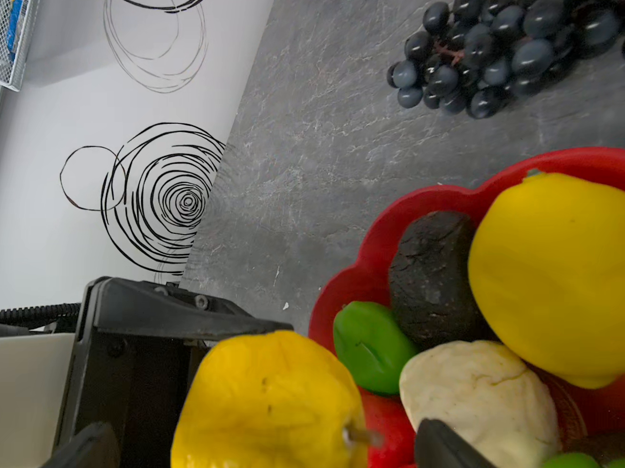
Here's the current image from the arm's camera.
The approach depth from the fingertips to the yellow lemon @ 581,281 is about 4.2 cm.
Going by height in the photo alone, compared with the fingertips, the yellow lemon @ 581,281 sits higher.
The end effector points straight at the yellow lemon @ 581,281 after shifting 11.8 cm to the right and 2.6 cm up.
